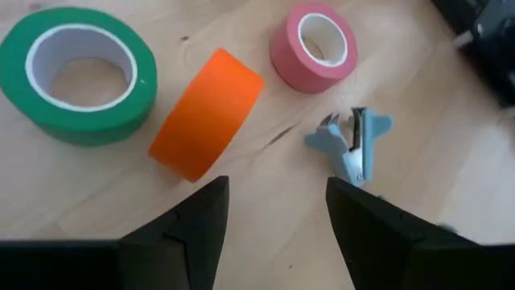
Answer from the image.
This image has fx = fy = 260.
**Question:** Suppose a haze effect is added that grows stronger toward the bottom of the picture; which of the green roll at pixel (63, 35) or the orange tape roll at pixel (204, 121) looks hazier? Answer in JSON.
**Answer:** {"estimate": "the orange tape roll"}

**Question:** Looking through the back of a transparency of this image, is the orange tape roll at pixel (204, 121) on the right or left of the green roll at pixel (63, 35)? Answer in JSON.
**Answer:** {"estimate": "left"}

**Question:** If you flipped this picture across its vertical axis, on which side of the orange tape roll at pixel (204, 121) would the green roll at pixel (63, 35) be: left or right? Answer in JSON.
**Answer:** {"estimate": "right"}

